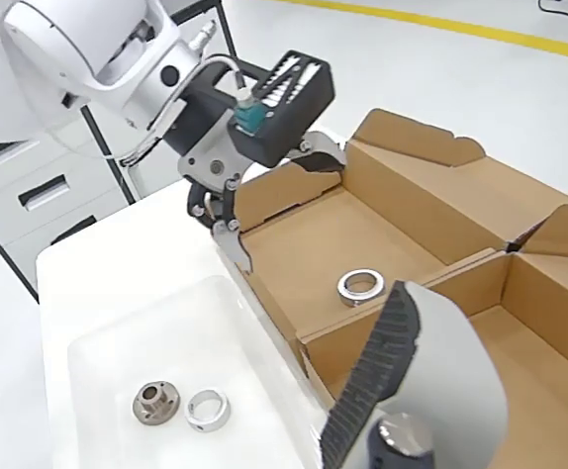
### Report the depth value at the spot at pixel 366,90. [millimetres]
2627mm.

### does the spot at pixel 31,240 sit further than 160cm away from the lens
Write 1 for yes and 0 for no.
0

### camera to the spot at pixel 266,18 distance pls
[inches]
160in.

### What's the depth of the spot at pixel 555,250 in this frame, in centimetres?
52cm.

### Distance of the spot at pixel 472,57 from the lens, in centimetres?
257cm.

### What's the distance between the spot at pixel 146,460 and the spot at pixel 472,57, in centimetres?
256cm.

